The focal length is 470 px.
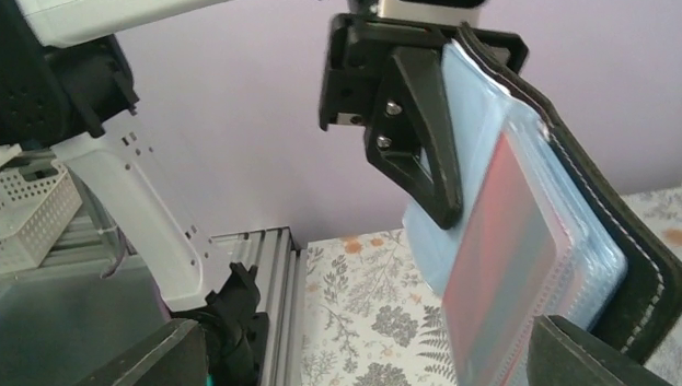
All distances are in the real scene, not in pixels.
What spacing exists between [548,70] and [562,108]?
71 millimetres

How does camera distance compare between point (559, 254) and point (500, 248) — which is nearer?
point (559, 254)

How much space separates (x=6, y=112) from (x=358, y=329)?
444 millimetres

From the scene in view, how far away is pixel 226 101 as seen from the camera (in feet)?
2.37

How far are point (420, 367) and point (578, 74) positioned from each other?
0.50 meters

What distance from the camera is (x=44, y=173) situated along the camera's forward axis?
1.09 metres

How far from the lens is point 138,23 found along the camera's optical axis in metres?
0.33

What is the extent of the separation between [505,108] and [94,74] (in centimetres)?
36.3

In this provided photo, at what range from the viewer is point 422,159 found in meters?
0.23

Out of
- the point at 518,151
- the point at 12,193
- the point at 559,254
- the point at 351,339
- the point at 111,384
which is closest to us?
the point at 111,384

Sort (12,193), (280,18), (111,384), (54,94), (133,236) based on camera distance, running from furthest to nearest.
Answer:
(12,193)
(280,18)
(133,236)
(54,94)
(111,384)

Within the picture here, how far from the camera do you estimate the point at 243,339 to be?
1.774 feet

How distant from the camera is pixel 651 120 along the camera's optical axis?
745mm

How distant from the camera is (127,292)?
2.476ft

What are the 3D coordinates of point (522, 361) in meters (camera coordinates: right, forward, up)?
(0.047, 0.119, -0.043)

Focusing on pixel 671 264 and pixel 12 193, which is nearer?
pixel 671 264

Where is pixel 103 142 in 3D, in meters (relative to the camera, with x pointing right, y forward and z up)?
(-0.196, 0.396, 0.042)

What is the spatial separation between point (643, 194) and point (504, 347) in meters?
0.79

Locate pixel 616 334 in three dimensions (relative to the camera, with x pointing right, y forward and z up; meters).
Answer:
(0.056, 0.093, -0.029)

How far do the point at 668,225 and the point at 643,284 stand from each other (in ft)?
2.42

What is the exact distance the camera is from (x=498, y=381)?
0.13m

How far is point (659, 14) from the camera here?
0.66m

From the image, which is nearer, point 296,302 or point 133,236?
point 133,236
